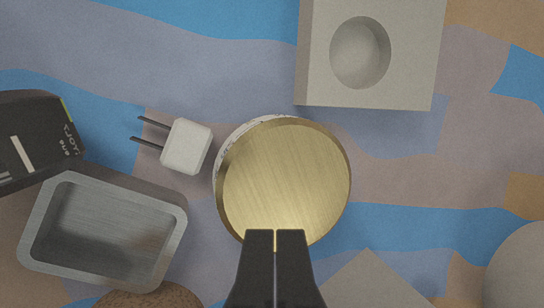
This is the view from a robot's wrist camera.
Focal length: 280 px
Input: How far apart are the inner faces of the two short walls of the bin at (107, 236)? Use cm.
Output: 6 cm.
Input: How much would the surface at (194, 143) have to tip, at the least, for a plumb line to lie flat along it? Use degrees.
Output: 90 deg.
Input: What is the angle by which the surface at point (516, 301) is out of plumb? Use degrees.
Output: 18 deg.
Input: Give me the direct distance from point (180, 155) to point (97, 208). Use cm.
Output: 6 cm.
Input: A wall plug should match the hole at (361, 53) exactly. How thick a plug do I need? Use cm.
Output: 4 cm.
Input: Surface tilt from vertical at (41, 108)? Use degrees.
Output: 16 deg.
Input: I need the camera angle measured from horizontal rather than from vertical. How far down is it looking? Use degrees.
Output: 71 deg.
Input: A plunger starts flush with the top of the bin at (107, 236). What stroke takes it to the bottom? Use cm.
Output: 2 cm.
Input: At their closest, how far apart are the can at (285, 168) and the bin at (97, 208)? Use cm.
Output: 2 cm.
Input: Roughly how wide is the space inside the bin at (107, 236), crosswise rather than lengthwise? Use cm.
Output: 5 cm.
